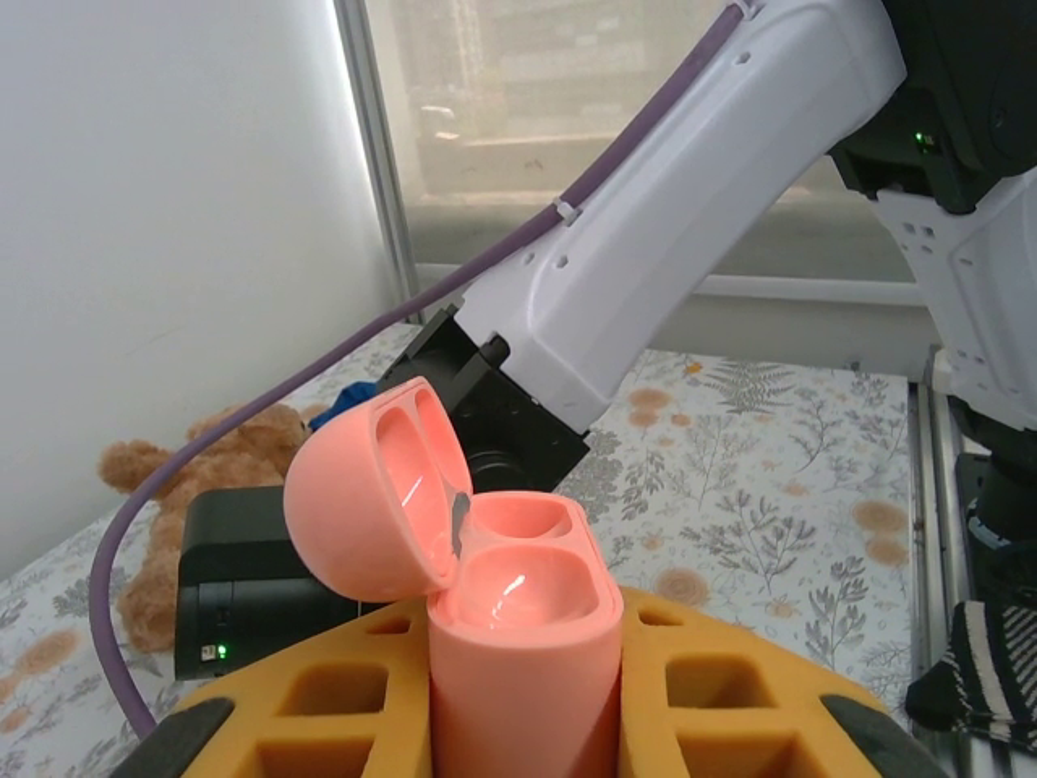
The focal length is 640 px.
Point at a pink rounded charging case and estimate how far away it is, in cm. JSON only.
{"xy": [373, 485], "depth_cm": 6.5}
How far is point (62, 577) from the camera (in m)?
0.562
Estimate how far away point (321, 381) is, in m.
0.856
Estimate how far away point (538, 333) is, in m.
0.221
